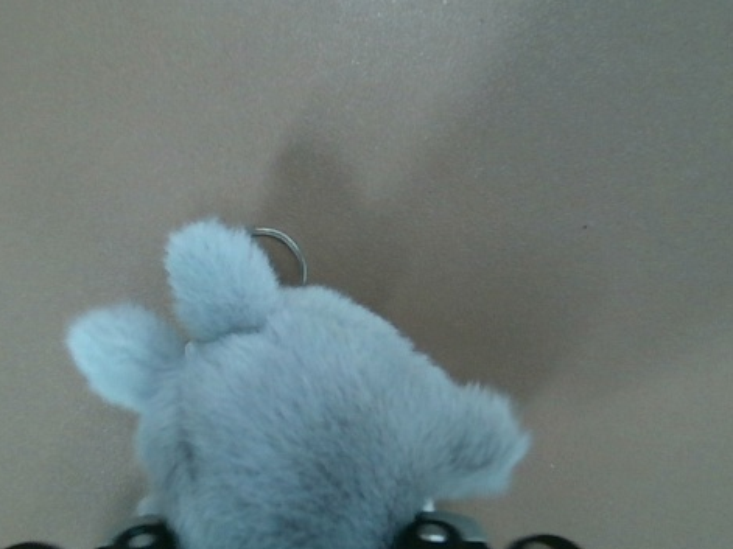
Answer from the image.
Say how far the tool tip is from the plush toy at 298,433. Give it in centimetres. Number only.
5.4

